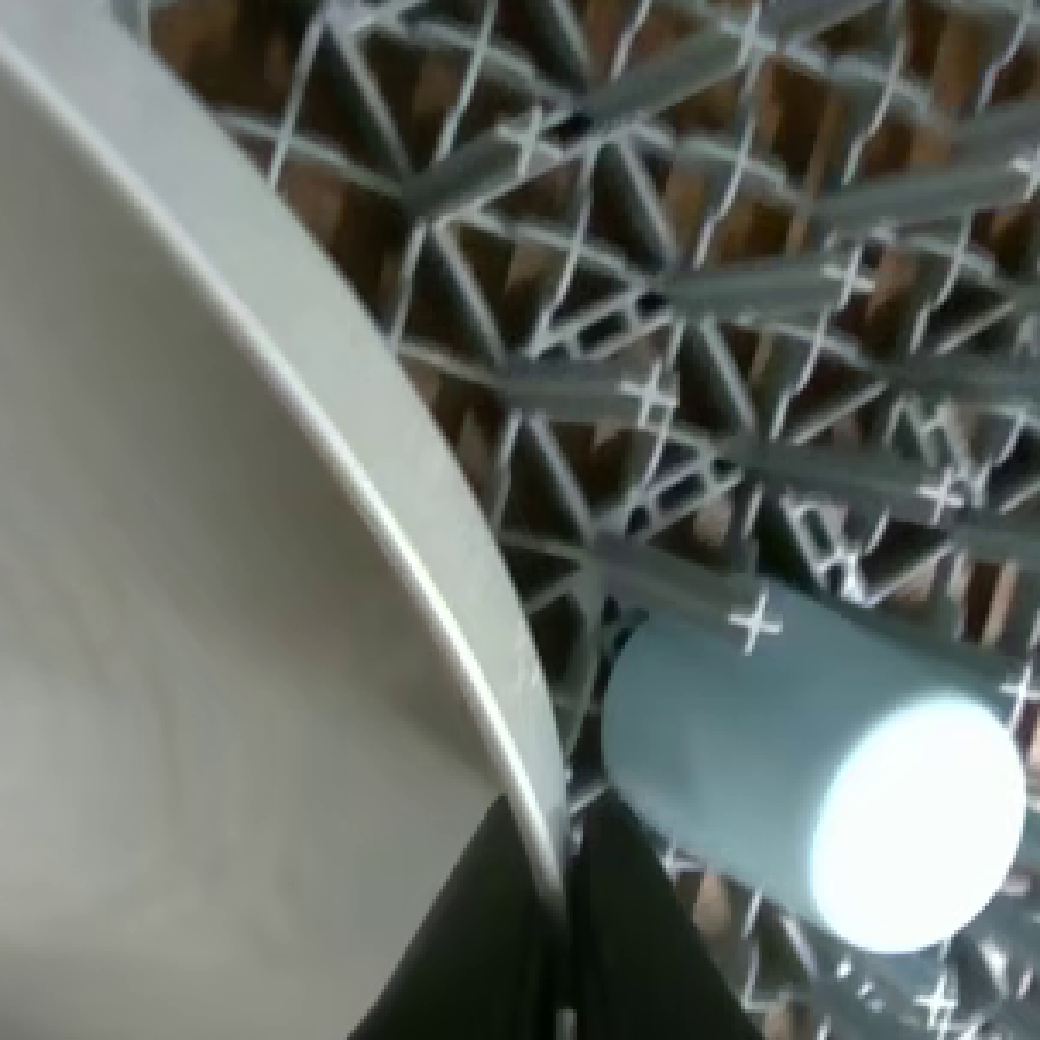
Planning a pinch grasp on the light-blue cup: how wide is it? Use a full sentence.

The breadth of the light-blue cup is about 6.3cm.

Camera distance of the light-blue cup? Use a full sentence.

The camera is separated from the light-blue cup by 22.6cm.

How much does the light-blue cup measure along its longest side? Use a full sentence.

The longest side of the light-blue cup is approximately 10.5cm.

